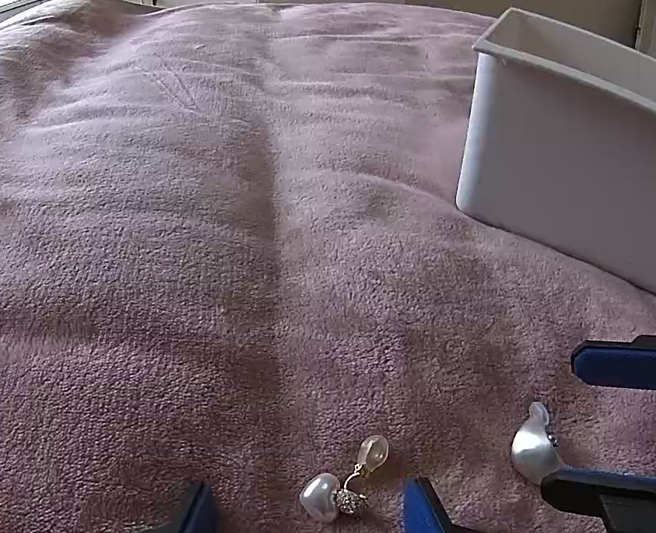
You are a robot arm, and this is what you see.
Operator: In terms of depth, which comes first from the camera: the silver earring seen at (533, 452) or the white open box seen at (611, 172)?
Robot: The silver earring
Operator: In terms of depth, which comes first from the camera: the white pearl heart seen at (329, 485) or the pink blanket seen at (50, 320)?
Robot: The white pearl heart
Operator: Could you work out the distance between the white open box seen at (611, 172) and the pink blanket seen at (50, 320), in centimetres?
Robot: 24 centimetres
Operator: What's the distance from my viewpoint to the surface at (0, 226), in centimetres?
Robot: 17 centimetres
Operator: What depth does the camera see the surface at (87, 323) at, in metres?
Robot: 0.14 metres
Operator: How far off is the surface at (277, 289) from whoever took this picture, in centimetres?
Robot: 18 centimetres
